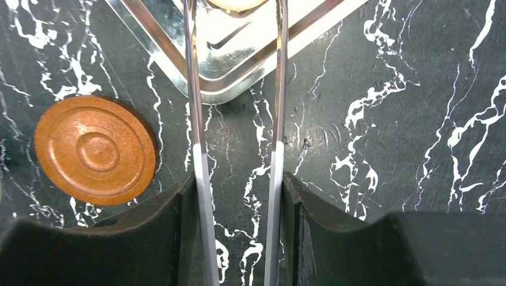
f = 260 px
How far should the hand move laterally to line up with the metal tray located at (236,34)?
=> left by 0.5 centimeters
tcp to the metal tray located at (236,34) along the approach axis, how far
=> 12.9 centimeters
